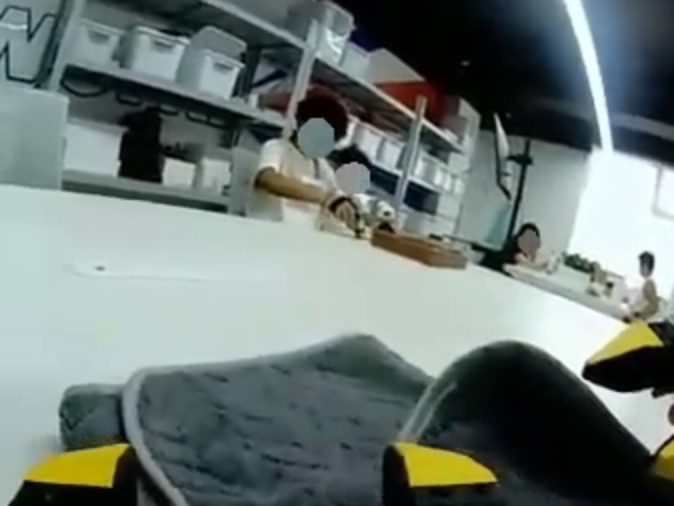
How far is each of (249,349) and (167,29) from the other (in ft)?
8.66

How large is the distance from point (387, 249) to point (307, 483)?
4.273 feet

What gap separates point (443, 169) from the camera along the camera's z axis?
14.207 ft

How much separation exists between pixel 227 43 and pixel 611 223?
4.55m

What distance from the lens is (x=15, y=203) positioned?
1.848 ft

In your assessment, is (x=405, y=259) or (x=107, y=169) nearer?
(x=405, y=259)

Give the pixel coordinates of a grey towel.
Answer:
[549,445]

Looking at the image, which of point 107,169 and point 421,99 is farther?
point 421,99

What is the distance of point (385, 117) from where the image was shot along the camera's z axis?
12.456ft

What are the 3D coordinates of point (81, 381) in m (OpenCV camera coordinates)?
(-0.141, 0.073, 0.199)

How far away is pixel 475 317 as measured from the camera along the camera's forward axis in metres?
0.73

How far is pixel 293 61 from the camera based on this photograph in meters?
2.80

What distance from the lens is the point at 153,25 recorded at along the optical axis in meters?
2.19

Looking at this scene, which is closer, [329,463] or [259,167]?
[329,463]

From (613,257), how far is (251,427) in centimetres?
526.8

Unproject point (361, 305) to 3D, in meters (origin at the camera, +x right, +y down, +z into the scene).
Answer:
(0.033, 0.070, 0.577)

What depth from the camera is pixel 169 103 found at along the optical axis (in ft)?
7.79

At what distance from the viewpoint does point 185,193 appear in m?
2.41
